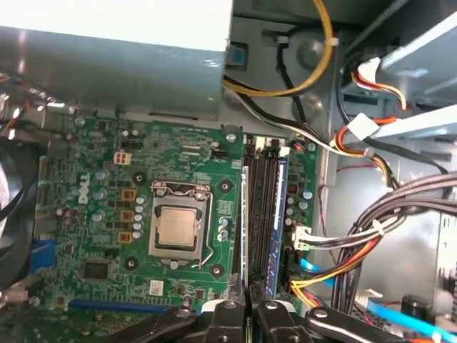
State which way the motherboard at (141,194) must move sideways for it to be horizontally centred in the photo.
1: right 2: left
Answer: 1
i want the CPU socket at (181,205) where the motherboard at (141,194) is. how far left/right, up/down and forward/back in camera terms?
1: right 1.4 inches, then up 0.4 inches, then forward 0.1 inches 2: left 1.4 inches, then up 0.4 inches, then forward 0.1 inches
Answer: 2
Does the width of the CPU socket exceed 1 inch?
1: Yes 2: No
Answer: 1
